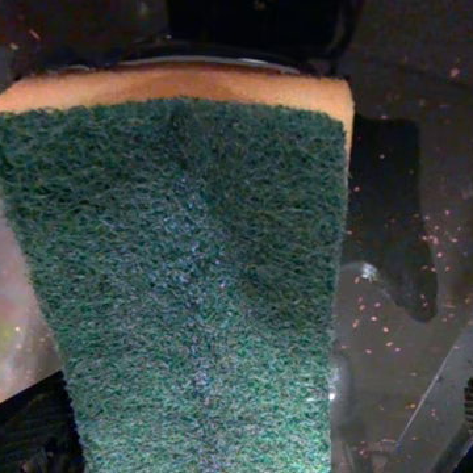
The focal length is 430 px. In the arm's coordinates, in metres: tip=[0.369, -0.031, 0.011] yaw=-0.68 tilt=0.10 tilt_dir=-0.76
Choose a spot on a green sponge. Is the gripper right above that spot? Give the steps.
Green sponge: at (175, 195)
Where the gripper would land: (283, 387)
Error right in the picture ~ -0.017 m
Error up in the picture ~ 0.049 m
Picture right, in the arm's axes = (cos(yaw), sin(yaw)) = (cos(-0.68), sin(-0.68)) = (0.778, -0.629)
Picture up, in the arm's axes = (-sin(yaw), cos(yaw)) = (0.629, 0.778)
Move = error right * picture right + error up * picture up = -0.017 * (0.778, -0.629) + 0.049 * (0.629, 0.778) = (0.018, 0.049) m
Target = tip + move = (0.369, -0.031) + (0.018, 0.049) = (0.387, 0.018) m
Distance to move = sqrt(0.018**2 + 0.049**2) = 0.052 m
Lined up (within 0.02 m)? 0.052 >= 0.02, so no
